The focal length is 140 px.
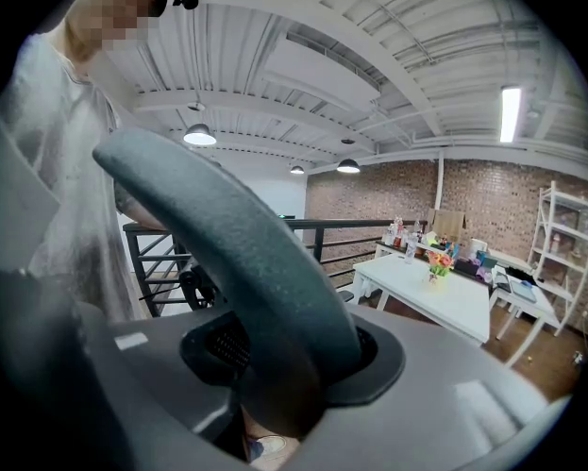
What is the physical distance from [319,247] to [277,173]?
5489mm

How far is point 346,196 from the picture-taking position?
4618 mm

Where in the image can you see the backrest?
(245,248)

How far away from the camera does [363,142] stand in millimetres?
3082

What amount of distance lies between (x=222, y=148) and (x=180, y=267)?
5108 mm

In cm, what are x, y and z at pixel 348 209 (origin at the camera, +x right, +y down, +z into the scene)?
(184.6, -88.7, 459.2)

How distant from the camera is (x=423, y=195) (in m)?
2.476

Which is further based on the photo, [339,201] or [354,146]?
[339,201]

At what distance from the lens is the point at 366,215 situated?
156.68 inches

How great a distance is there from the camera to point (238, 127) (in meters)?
3.050

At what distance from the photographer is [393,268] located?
823 mm

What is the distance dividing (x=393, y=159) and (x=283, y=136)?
3059 mm

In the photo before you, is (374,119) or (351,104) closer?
(351,104)

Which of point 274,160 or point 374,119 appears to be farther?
point 274,160

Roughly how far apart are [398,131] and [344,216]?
3080 millimetres

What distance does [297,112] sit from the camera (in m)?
2.219

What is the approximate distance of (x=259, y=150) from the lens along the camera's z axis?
5.064m

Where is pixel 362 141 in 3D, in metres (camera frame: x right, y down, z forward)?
(1.778, -2.423, 3.056)
